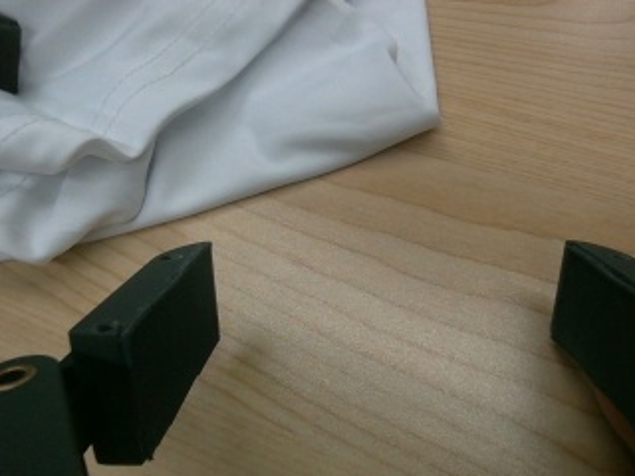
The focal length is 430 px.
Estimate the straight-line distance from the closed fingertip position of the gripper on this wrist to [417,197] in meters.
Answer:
0.03

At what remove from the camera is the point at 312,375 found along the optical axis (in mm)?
104

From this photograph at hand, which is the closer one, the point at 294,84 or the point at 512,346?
the point at 512,346

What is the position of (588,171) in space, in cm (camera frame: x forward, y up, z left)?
(12.0, 1.9, -7.9)

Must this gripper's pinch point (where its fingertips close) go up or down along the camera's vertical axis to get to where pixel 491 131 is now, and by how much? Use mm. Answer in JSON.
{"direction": "up", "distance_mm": 40}

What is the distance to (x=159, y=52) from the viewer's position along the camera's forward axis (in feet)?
0.46

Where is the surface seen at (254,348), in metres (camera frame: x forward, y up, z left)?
(0.110, -0.028, 0.015)

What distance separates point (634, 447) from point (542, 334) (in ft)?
0.10

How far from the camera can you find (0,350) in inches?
4.80

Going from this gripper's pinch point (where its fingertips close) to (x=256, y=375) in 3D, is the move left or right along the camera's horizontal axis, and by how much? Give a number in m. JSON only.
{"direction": "left", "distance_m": 0.032}

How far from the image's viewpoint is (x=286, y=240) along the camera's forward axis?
0.409 feet

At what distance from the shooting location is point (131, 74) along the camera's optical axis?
141 mm

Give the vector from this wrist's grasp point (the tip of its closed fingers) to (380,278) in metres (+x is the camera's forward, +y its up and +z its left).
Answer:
(0.003, -0.004, 0.001)

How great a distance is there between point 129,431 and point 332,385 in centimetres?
4.9

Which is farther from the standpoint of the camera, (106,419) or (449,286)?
(449,286)

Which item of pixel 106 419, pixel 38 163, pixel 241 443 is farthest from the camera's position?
pixel 38 163

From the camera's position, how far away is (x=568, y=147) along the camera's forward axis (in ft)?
0.41

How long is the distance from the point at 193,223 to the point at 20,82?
0.262 ft

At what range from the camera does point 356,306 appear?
0.11 m

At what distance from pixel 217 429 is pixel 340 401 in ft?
0.10

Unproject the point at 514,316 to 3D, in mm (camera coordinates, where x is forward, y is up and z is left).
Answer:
(103, -19, -49)

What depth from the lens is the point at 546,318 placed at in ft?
0.33

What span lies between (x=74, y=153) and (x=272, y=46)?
0.07 m

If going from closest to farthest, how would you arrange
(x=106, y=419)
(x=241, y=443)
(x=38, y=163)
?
(x=106, y=419)
(x=241, y=443)
(x=38, y=163)

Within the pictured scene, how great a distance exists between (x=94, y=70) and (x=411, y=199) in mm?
111

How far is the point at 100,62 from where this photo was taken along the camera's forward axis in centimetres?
14.6

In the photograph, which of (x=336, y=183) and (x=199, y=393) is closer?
(x=199, y=393)
